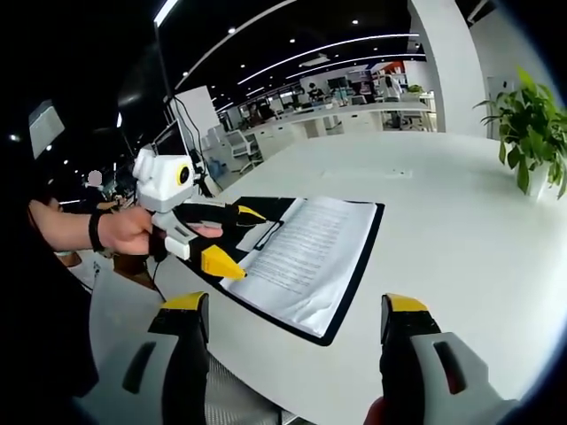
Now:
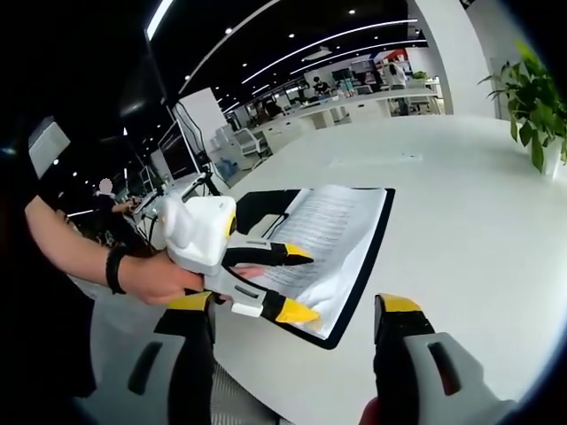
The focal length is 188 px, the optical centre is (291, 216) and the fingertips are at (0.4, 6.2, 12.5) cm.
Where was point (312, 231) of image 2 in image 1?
[306, 238]
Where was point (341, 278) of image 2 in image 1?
[334, 284]
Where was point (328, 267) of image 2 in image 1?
[321, 273]
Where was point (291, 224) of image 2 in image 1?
[286, 231]
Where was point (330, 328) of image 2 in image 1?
[325, 327]
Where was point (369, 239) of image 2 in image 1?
[360, 249]
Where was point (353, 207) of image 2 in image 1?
[345, 219]
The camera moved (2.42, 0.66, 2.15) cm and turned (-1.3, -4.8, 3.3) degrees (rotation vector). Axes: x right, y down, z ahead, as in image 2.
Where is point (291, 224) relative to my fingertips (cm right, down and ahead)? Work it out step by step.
Same point in image 1: (286, 231)
Lens distortion: small
With the camera's turn undone = (286, 231) rotated by (1.3, 4.8, -3.3) degrees = (303, 227)
Shift in x = 303 − 291 = 12 px
Pixels from centre = 303 − 291 = 12 px
Depth = (focal length × move right − pixels from centre × move ahead) / shift = (188 × 2.42 − 12 × 2.15) / 12 = (454.96 − 25.8) / 12 = 429.16 / 12 = 35.8 cm
Right of the camera = (x − centre x) × depth / focal length = (291 − 291) × 35.8 / 188 = 0.0 cm
Down from the camera = (y − centre y) × depth / focal length = (224 − 216) × 35.8 / 188 = 1.5 cm
Offset = (right, down, depth) − fingertips = (0.0, 1.5, 35.8) − (0.4, 6.2, 12.5) = (-0.4, -4.7, 23.3) cm
Between the fingers? no
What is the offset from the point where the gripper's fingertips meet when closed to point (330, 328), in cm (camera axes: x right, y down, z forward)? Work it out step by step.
Same point in image 1: (325, 327)
Lens distortion: too large to triangulate
Depth by eye ≈ 18.2 cm
Right of the camera ≈ 4.4 cm
Down from the camera ≈ 12.8 cm
Offset = (right, down, depth) − fingertips = (4.4, 12.8, 18.2) − (0.4, 6.2, 12.5) = (4.0, 6.6, 5.7) cm
Between the fingers? no
